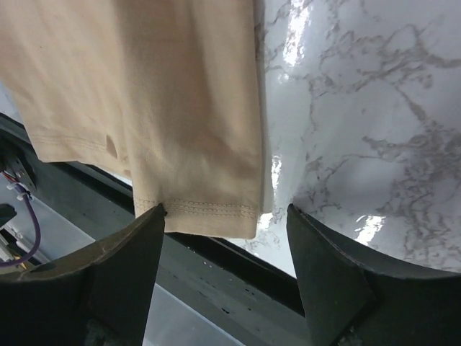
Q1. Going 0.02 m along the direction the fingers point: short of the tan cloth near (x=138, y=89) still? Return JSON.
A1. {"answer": true}

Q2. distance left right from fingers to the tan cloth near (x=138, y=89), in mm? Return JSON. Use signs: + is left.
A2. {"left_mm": 39}

